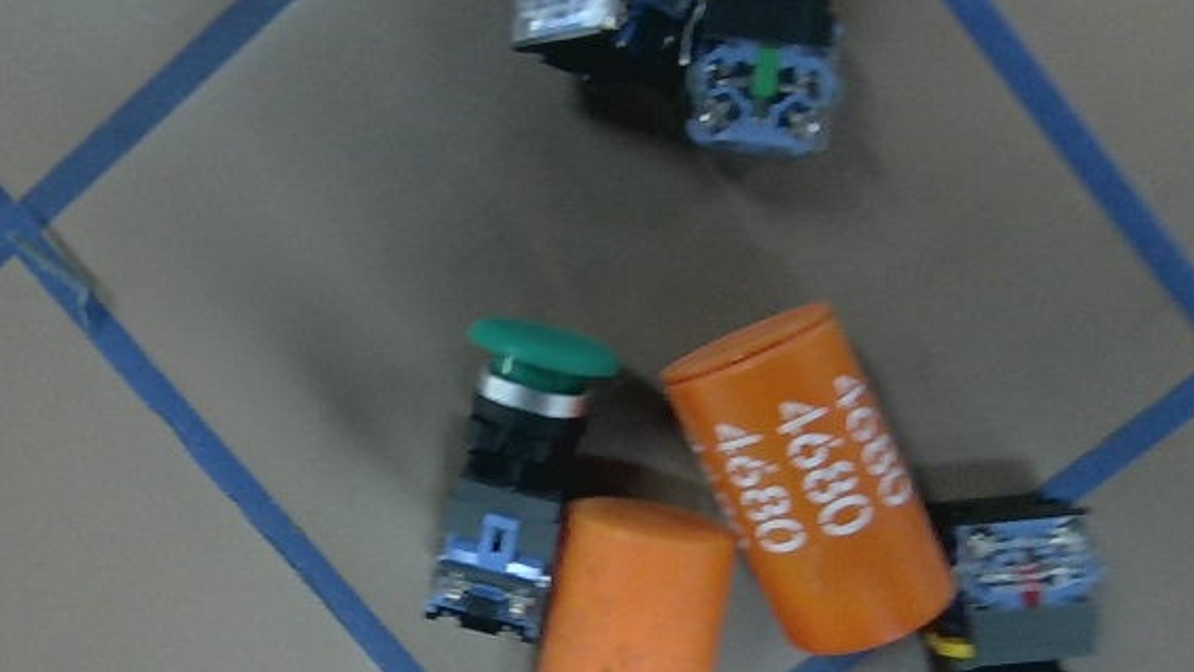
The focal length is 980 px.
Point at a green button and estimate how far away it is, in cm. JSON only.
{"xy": [548, 359], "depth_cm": 23.2}
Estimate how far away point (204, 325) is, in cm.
25.9
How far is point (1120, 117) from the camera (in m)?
0.23
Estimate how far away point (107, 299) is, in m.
0.26
